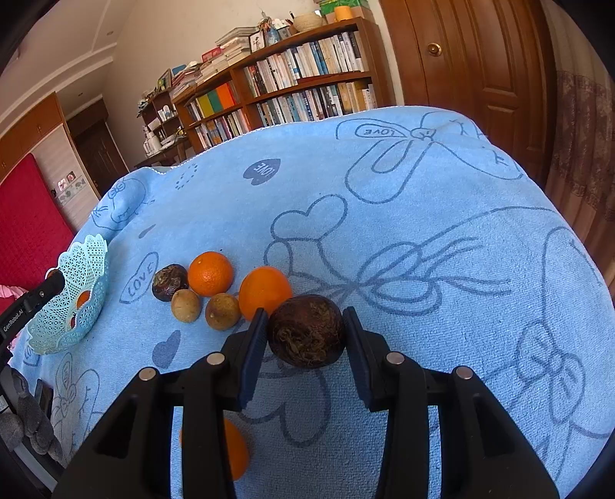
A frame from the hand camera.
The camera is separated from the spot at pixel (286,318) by 4 inches.
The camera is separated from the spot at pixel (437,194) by 8 inches.
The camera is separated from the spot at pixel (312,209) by 9 inches.
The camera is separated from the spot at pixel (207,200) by 13 inches.
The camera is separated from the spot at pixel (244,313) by 6 inches.
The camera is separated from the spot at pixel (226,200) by 12 inches.
